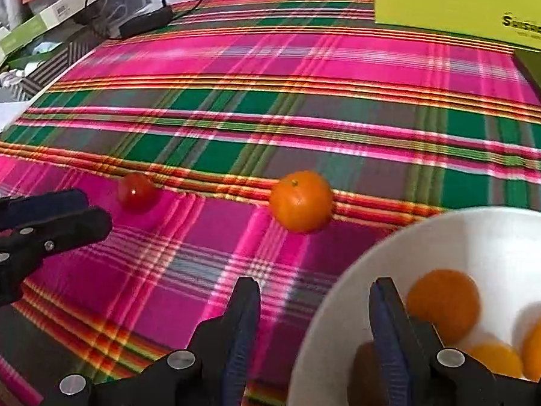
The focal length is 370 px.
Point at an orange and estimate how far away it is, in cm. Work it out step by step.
Pixel: (300, 199)
Edges: (274, 219), (330, 186)
Size in the image = √((330 - 274)² + (219 - 186)²) = 65 px
Real size ≈ 3.6 cm
Distance from the camera = focal length · real size / size in the image = 370 · 3.6 / 65 = 20.5 cm
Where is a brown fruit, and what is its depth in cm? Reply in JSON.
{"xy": [367, 384], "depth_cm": 13.3}
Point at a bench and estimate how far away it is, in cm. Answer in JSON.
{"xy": [253, 103], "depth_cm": 32.6}
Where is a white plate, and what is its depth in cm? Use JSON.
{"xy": [507, 230], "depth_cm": 17.5}
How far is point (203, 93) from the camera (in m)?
0.354
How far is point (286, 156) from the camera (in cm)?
26.8
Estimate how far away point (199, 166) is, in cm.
27.2
